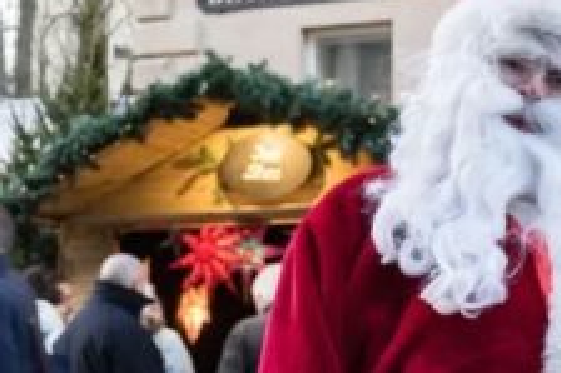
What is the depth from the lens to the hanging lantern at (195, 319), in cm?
896.1
